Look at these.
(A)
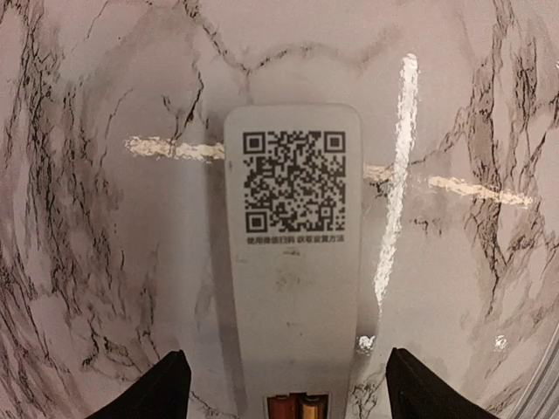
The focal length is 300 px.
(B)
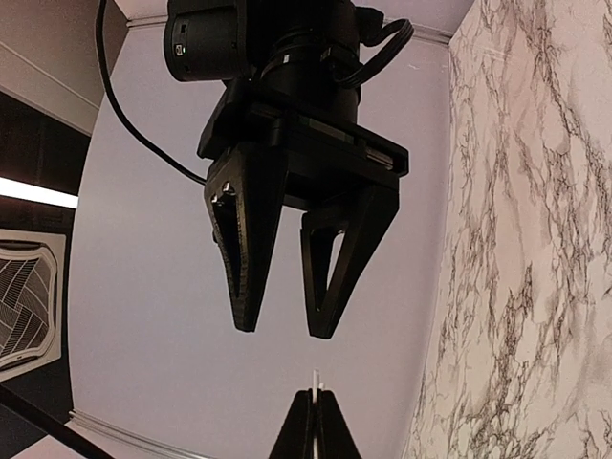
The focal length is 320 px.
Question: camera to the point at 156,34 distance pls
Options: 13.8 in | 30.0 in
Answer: 30.0 in

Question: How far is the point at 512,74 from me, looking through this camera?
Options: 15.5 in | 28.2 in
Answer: 15.5 in

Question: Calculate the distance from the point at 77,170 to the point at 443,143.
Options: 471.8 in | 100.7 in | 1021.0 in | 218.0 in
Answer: 100.7 in

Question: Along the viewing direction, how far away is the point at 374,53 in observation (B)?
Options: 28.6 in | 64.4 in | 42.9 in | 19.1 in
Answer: 28.6 in

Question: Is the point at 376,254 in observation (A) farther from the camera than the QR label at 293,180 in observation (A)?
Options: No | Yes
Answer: Yes

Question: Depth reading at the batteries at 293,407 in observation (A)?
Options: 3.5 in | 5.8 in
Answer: 3.5 in

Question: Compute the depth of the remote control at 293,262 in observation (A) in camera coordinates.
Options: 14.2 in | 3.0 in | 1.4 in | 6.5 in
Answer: 3.0 in

